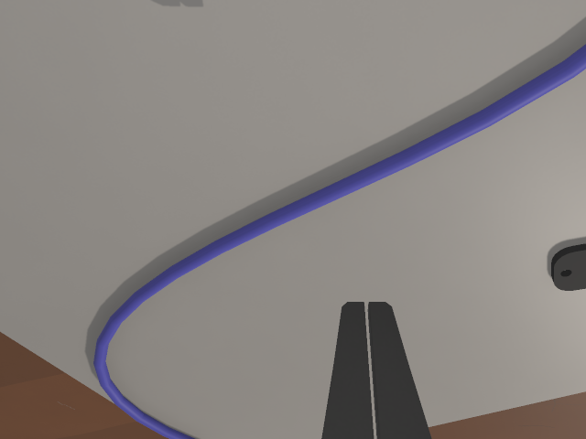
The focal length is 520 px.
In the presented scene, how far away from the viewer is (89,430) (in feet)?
1.00

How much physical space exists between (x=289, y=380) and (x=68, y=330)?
0.345 ft

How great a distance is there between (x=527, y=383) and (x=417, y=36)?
0.19 metres

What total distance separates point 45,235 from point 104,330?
0.05 m

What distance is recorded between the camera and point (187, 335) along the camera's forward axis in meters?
0.24

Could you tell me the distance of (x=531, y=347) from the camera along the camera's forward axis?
0.23m

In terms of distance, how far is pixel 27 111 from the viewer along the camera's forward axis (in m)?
0.16

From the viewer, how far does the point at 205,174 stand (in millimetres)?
175

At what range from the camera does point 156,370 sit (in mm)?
258

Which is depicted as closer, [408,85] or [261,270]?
[408,85]

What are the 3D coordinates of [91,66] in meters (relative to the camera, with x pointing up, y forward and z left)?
(0.044, 0.152, 0.057)

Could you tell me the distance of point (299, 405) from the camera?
27.3 cm

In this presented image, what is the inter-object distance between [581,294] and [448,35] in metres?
0.13

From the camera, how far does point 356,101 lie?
0.15 meters

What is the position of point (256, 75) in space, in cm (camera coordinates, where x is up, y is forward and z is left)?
(4.1, 15.0, 1.0)

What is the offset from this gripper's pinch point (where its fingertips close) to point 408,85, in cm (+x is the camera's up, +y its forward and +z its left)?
(6.1, 1.5, -1.5)

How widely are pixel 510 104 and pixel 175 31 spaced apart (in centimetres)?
9.5

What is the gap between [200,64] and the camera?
0.488ft

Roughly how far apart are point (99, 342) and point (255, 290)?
0.258 feet

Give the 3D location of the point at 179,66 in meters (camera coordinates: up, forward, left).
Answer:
(0.044, 0.150, 0.032)

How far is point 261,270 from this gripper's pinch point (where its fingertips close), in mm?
78
